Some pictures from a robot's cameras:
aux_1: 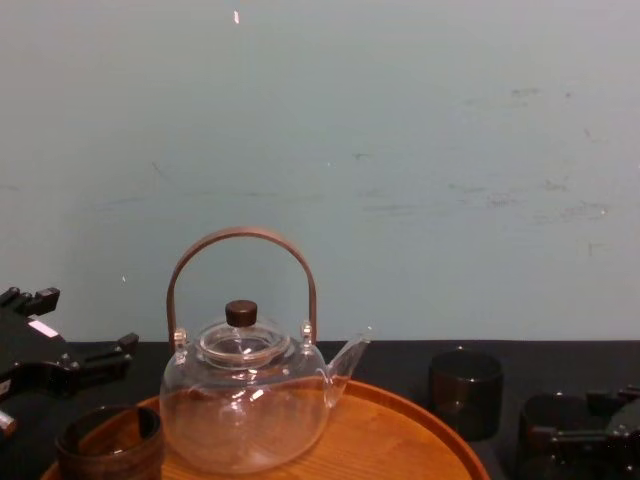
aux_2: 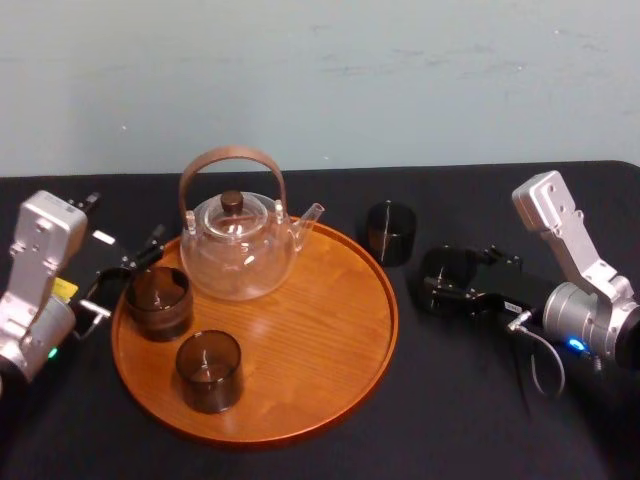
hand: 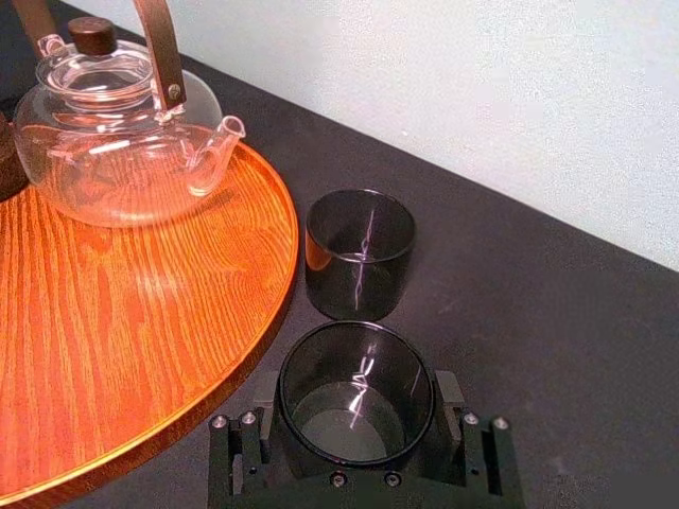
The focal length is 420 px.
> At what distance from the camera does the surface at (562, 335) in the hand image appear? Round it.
~27 centimetres.
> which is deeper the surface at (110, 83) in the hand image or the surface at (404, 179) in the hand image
The surface at (404, 179) in the hand image.
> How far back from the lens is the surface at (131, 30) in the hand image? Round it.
~60 centimetres.
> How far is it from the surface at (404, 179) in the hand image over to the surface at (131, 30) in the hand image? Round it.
~50 centimetres.
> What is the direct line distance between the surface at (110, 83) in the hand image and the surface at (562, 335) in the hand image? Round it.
~33 centimetres.
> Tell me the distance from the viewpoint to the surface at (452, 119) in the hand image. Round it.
~37 centimetres.
